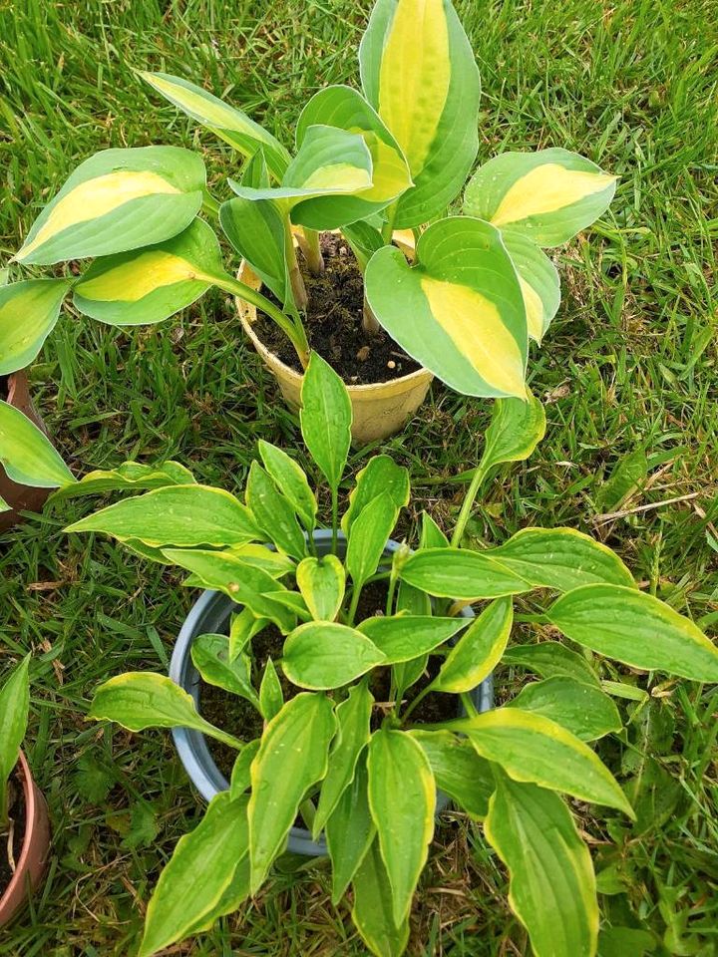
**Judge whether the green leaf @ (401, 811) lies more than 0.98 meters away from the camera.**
No.

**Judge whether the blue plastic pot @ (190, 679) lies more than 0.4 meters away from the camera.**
Yes.

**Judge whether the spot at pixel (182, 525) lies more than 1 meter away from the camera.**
No.

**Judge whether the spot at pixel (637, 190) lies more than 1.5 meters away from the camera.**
No.

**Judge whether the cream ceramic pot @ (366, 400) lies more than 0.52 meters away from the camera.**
Yes.

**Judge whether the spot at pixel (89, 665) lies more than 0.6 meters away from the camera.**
Yes.

